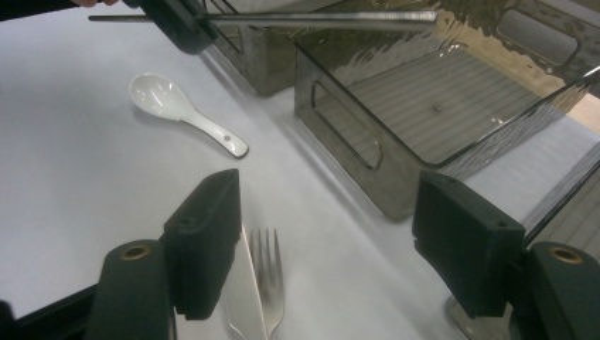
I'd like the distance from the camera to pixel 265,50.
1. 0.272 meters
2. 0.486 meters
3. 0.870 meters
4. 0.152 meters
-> 1
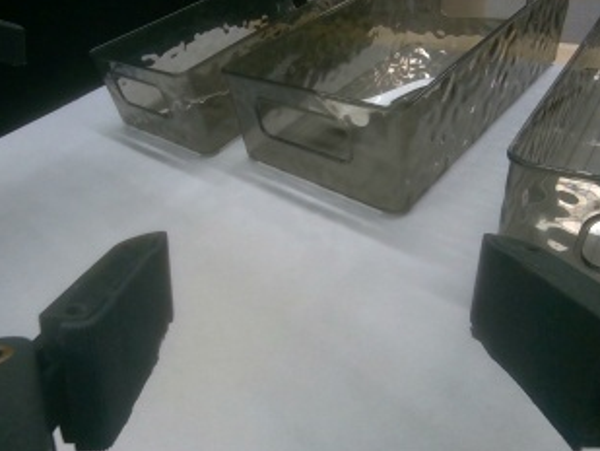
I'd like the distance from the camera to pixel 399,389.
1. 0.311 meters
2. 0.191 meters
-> 2
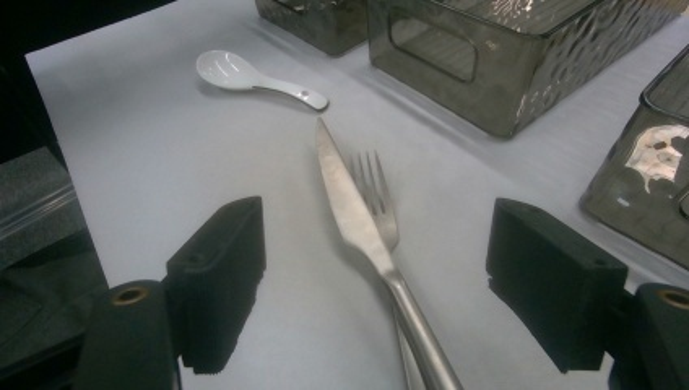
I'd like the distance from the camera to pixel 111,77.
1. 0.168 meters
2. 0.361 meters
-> 2
